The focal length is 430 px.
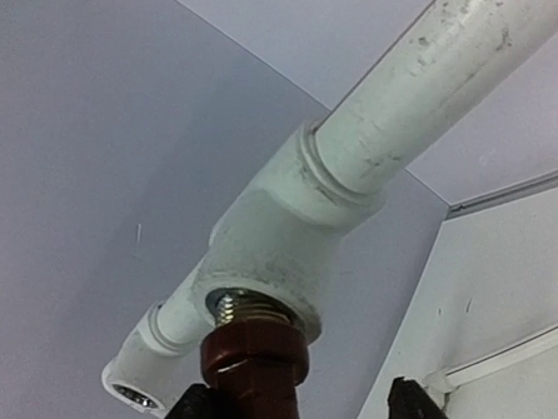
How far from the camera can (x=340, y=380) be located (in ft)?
2.24

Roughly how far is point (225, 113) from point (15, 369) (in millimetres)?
531

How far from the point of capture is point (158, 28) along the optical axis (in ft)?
2.30

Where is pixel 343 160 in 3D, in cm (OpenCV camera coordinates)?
(1.7, -1.3, 11.2)

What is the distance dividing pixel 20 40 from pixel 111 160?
0.28 metres

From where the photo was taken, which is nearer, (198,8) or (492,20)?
(492,20)

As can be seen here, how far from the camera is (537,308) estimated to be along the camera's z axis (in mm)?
465

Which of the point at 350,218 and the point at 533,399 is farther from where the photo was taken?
the point at 533,399

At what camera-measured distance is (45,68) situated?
0.62 meters

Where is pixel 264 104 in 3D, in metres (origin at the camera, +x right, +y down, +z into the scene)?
(-0.026, -0.184, 0.743)

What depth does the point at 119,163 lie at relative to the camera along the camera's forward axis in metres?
0.64

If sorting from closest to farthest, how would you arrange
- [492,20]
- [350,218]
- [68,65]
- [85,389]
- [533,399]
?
[492,20] → [350,218] → [533,399] → [85,389] → [68,65]

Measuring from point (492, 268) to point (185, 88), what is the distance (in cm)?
57.3

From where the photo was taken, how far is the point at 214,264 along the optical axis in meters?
0.11

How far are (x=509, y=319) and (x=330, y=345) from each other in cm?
30.0

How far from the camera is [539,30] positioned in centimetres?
7.4

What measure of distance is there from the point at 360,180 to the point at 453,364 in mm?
532

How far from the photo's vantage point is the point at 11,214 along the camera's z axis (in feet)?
1.84

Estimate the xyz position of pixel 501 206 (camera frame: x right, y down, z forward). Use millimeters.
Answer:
(369, -1, 654)

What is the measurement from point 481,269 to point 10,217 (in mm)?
721

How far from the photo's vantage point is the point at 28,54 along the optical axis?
60.9 cm

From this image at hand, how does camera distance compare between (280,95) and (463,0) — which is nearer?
(463,0)

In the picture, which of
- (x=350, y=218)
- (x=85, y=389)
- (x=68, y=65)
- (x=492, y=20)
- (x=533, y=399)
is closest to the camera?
(x=492, y=20)
